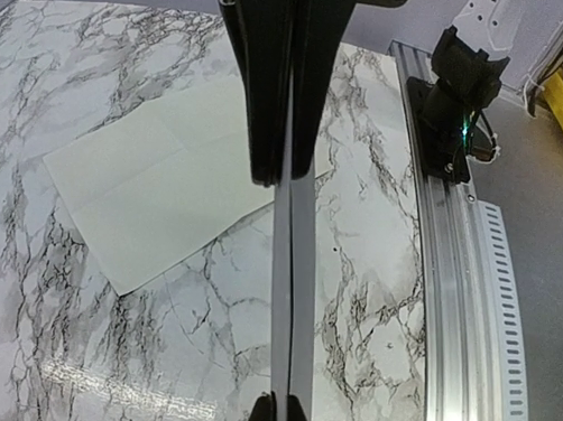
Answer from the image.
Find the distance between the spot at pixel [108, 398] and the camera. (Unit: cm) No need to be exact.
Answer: 24
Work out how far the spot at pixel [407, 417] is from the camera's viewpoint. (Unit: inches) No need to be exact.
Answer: 11
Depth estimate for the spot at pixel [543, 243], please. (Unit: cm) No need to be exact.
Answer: 42
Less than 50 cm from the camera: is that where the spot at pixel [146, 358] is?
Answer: yes
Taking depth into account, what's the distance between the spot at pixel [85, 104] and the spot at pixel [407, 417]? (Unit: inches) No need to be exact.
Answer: 18
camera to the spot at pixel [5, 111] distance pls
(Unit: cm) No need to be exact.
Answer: 37
